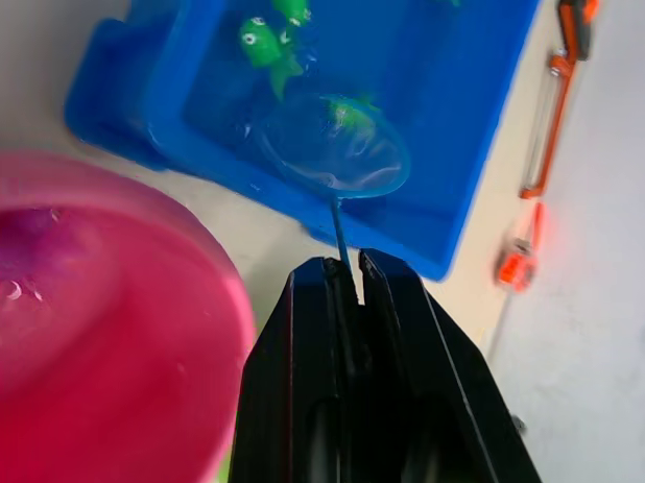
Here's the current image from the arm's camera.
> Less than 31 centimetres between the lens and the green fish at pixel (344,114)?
Yes
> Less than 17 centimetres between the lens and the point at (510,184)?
No
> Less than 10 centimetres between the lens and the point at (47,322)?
No
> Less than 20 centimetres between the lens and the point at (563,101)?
No
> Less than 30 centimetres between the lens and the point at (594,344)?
No
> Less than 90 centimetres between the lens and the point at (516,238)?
Yes
